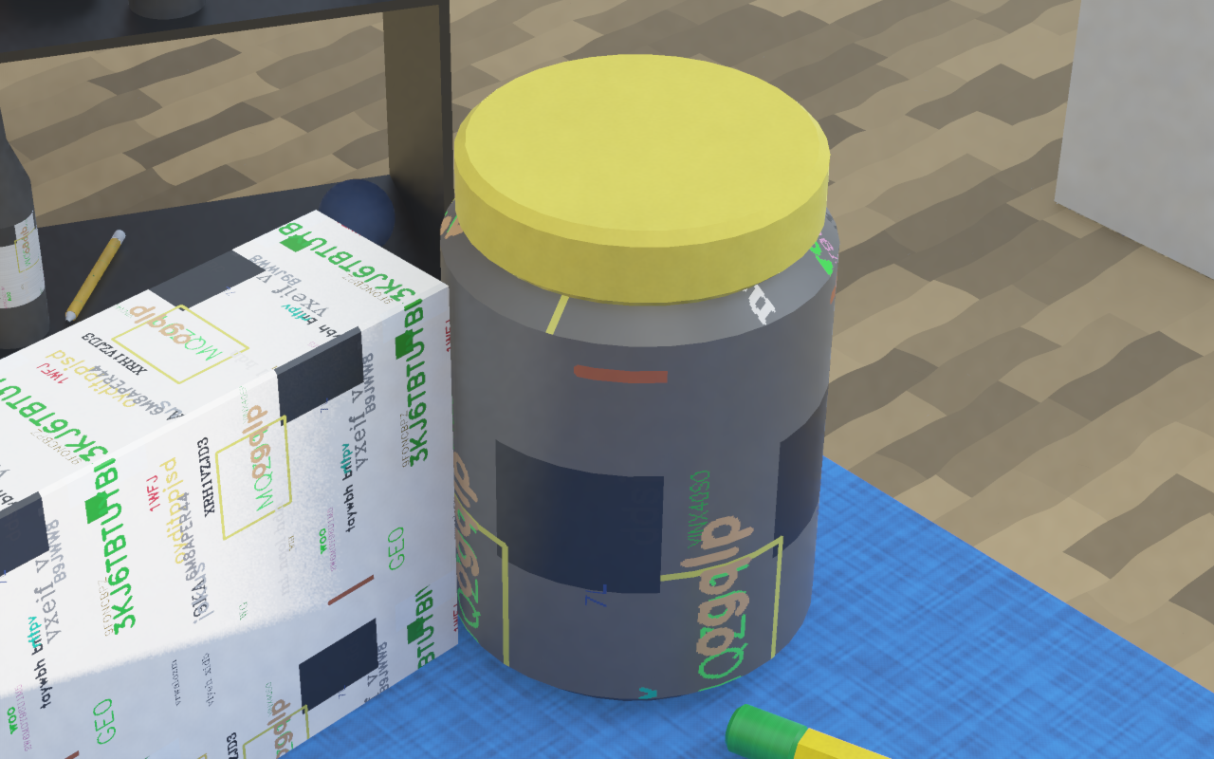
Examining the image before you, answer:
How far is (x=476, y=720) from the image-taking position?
0.475 metres

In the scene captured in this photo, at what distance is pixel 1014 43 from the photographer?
2552 millimetres

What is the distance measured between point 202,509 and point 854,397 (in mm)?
1643

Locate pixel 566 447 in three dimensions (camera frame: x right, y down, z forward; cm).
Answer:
(-0.7, 1.2, 44.0)

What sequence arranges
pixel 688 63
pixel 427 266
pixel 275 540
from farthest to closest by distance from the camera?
pixel 427 266 → pixel 688 63 → pixel 275 540

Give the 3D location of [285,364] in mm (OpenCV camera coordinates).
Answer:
(-54, -2, 422)

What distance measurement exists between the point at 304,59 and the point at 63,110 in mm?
246

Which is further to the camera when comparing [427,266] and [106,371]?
[427,266]

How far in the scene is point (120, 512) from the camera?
0.407m

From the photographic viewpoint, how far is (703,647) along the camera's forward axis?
467mm

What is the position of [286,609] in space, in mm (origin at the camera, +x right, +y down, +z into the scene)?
(-57, 41, 448)

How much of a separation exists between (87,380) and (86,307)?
1737 millimetres

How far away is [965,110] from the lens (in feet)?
7.990

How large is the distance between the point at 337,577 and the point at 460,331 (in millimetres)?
50

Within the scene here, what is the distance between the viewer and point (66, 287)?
214.1cm

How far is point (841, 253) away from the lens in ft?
7.282

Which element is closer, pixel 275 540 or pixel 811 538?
pixel 275 540

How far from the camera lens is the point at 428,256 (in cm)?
219.0

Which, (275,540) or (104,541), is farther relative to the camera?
(275,540)

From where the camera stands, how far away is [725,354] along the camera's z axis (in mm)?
430

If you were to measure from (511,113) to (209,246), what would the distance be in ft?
5.845

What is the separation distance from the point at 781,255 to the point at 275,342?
87mm

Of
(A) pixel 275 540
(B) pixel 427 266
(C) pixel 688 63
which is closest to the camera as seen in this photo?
(A) pixel 275 540
